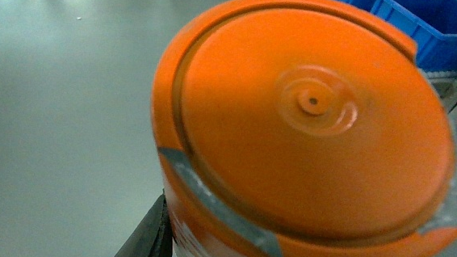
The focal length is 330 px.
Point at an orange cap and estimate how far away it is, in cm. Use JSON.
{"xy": [299, 107], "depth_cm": 7.4}
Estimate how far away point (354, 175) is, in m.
0.073
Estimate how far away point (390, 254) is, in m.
0.068
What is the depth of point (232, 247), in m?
0.073
